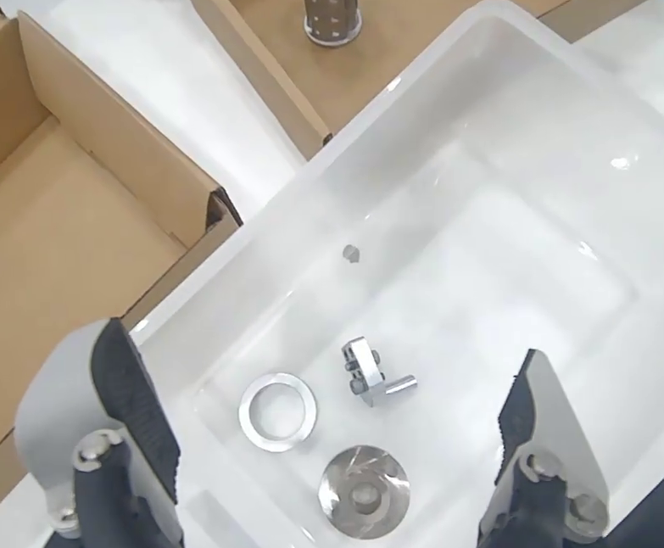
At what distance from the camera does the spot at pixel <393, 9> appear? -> I'd estimate 13.0 in.
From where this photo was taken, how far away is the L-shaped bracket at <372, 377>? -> The L-shaped bracket at <372, 377> sits about 9.6 in away.
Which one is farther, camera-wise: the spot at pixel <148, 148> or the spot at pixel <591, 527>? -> It would be the spot at pixel <148, 148>.
